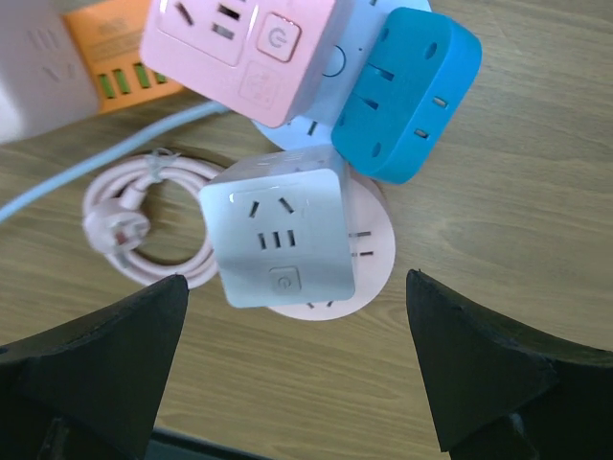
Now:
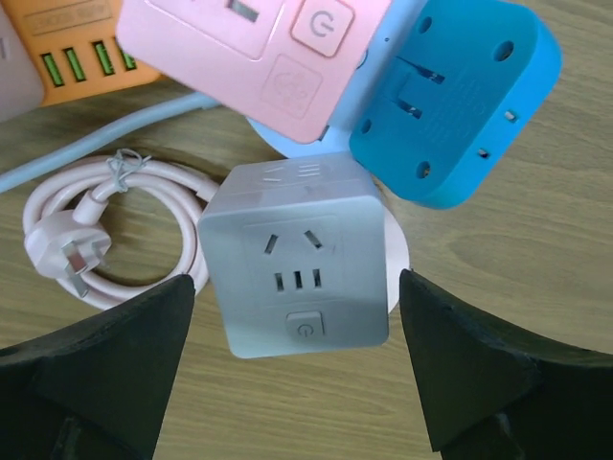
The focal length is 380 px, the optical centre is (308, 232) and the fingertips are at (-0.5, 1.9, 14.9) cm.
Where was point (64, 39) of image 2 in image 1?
[115, 63]
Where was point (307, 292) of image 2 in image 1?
[285, 250]
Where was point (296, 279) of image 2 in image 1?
[275, 238]
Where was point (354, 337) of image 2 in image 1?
[326, 291]
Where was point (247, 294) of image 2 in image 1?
[238, 252]
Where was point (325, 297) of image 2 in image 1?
[298, 254]
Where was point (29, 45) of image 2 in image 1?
[90, 68]
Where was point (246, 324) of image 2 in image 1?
[238, 277]
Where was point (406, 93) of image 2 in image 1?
[369, 90]
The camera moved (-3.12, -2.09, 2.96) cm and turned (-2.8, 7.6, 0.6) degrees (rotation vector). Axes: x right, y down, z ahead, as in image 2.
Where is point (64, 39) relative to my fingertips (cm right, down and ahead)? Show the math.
In image 1: (115, 63)
Lens distortion: small
Corrected for the turn = (115, 63) rotated by (2.8, -7.6, -0.6) degrees = (38, 27)
Parallax in x = 38 - 64 = -26 px
Pixels from centre = 38 - 308 = -270 px
Depth = (focal length * move right - pixels from centre * move ahead) / parallax = (380 * (-3.12) - (-270) * 2.96) / (-26) = (-1185.6 - (-799.2)) / (-26) = -386.4 / (-26) = 14.9 cm
Right of the camera: about -9.7 cm
Down from the camera: about -7.6 cm
Offset = (right, down, depth) - fingertips = (-9.7, -7.6, 14.9) - (-0.5, 1.9, 14.9) = (-9.2, -9.5, 0.0) cm
Would the fingertips close on that exact spot? no
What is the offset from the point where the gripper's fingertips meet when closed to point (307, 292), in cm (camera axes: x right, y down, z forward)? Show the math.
In image 1: (285, 250)
Lens distortion: small
Corrected for the turn = (285, 250) rotated by (2.8, -7.6, -0.6) degrees = (234, 232)
Parallax in x = 234 - 307 = -73 px
Pixels from centre = 234 - 308 = -74 px
Depth = (focal length * move right - pixels from centre * move ahead) / parallax = (380 * (-3.12) - (-74) * 2.96) / (-73) = (-1185.6 - (-219.04)) / (-73) = -966.56 / (-73) = 13.2 cm
Right of the camera = (x - centre x) * depth / focal length = (307 - 308) * 13.2 / 380 = 0.0 cm
Down from the camera = (y - centre y) * depth / focal length = (292 - 232) * 13.2 / 380 = 2.1 cm
Offset = (right, down, depth) - fingertips = (0.0, 2.1, 13.2) - (-0.5, 1.9, 14.9) = (0.5, 0.2, -1.7) cm
Would the fingertips close on that exact spot? maybe
